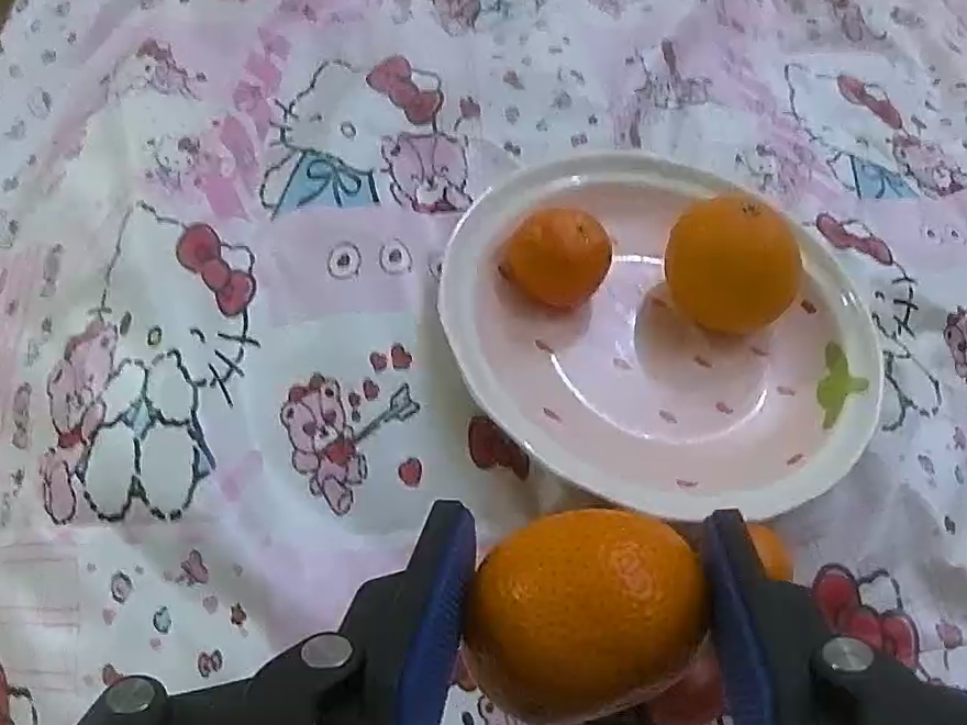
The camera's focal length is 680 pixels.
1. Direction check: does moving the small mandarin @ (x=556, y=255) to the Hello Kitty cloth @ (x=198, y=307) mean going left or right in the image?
left
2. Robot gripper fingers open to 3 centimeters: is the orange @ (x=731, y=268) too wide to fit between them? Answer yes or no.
yes
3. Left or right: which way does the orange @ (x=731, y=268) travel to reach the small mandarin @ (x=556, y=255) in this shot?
left
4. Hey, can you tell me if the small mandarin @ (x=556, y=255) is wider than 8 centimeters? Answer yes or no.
no
